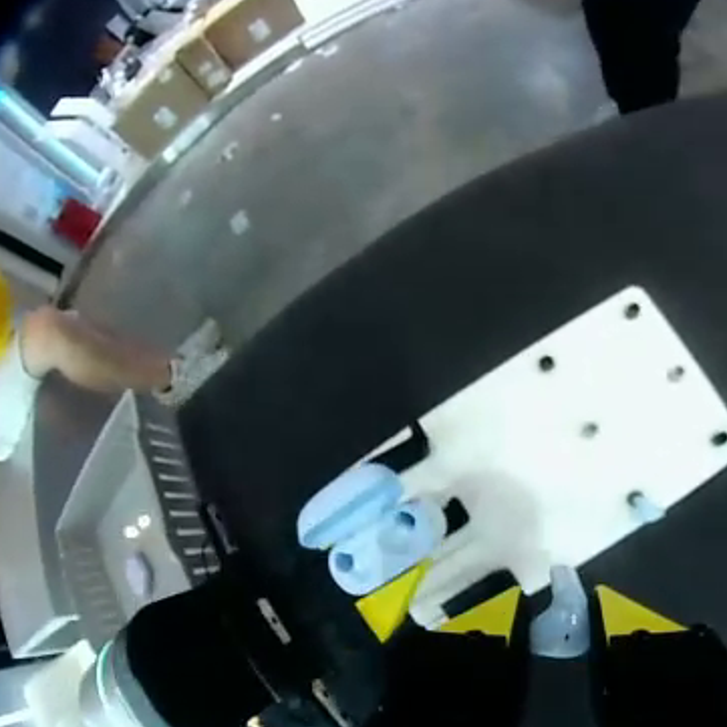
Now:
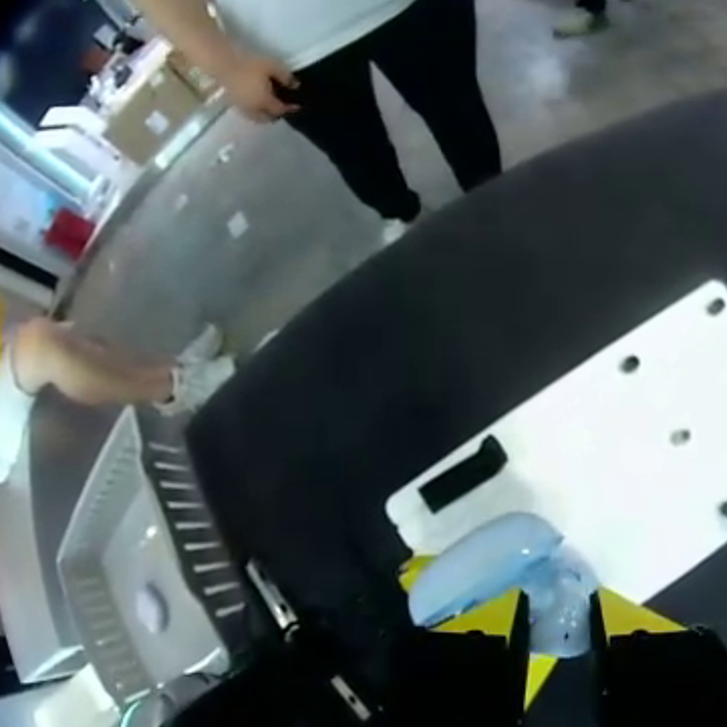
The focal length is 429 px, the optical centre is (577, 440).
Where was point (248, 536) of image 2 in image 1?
[227, 505]
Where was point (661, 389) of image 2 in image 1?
[575, 385]
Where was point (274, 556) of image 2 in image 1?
[246, 525]
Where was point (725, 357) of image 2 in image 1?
[639, 357]
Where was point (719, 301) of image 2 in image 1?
[635, 305]
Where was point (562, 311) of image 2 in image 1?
[494, 315]
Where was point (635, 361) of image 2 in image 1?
[549, 361]
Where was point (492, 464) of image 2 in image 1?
[419, 447]
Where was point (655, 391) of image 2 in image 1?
[569, 387]
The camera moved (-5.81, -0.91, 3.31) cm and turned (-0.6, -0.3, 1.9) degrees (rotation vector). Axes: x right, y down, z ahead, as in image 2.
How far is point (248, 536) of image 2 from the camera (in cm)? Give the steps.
Same point in image 1: (227, 505)
Lens distortion: too large to triangulate
Depth ≈ 28.0 cm
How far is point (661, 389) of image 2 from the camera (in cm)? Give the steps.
Same point in image 1: (575, 385)
Lens distortion: small
Without the rotation = (575, 385) rotated by (0.6, 0.3, -1.9) degrees = (575, 380)
Shift in x = 575 - 661 = -86 px
Pixels from centre = 575 - 577 = -2 px
Depth = (focal length × move right - pixels from centre × move ahead) / shift = (429 × (-5.81) - (-2) × 3.31) / (-86) = (-2492.49 - (-6.62)) / (-86) = -2485.87 / (-86) = 28.9 cm
